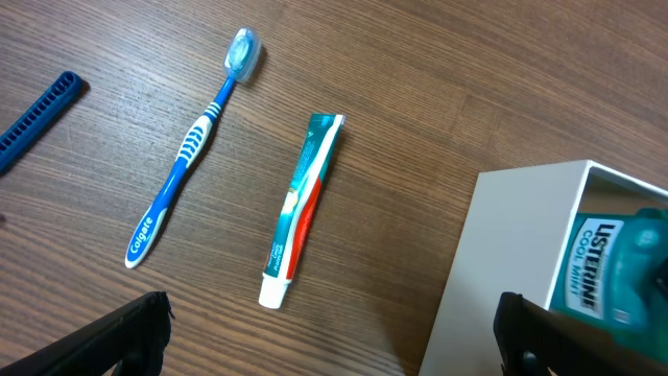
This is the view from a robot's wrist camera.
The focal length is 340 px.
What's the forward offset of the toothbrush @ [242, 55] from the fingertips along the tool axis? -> 7.0 inches from the fingertips.
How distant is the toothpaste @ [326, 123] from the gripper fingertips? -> Close to 6.7 inches.
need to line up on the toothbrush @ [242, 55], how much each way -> Approximately 2.5 inches to the left and 2.1 inches up.
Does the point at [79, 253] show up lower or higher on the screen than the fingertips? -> In the photo, the point at [79, 253] appears higher than the fingertips.
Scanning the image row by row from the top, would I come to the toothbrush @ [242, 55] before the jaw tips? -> Yes.
